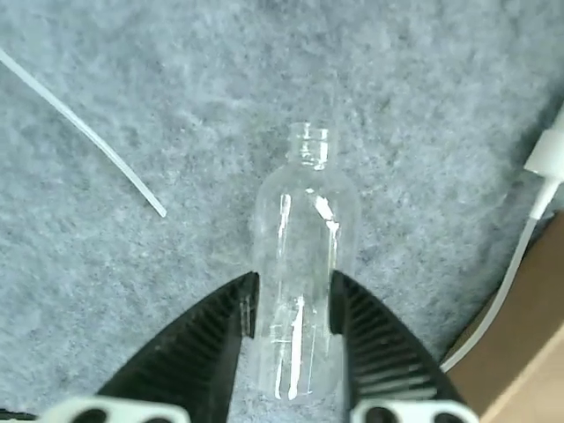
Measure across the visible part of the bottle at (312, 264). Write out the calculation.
True size ≈ 4.5 cm
Endpoints: (253, 258), (352, 268)
Apparent size = sqrt((352 - 253)^2 + (268 - 258)^2) = 100 px
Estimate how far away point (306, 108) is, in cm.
15.9
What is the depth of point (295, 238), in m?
0.165
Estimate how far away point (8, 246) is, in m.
0.179
